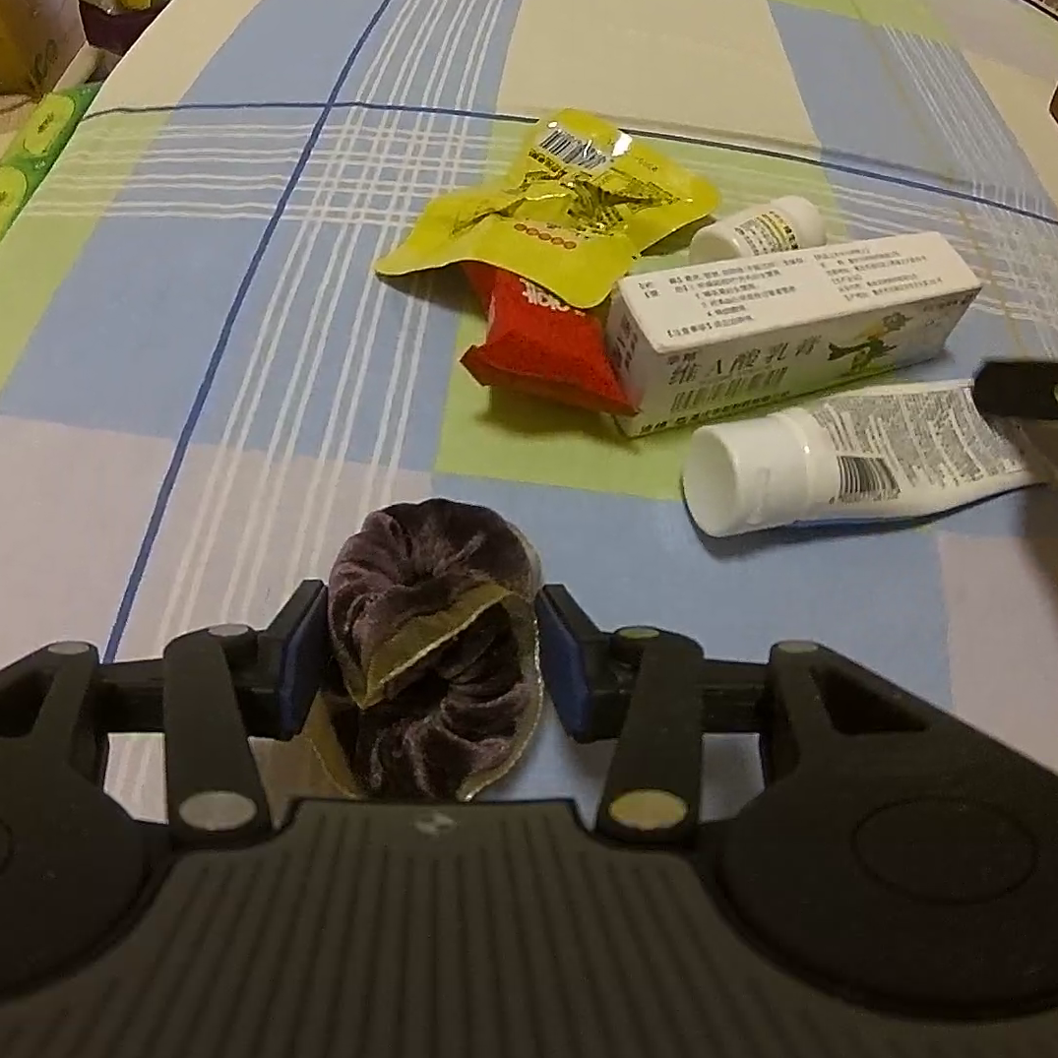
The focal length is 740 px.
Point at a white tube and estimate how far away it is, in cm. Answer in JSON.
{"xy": [838, 456], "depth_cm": 16.1}
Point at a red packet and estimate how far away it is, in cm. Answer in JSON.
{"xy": [534, 339], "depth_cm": 18.0}
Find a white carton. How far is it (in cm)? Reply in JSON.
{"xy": [790, 328], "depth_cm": 17.0}
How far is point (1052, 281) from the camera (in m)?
0.23
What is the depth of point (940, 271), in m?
0.18
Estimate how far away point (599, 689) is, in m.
0.10
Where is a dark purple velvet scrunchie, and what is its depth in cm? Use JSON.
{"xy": [436, 642], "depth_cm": 12.7}
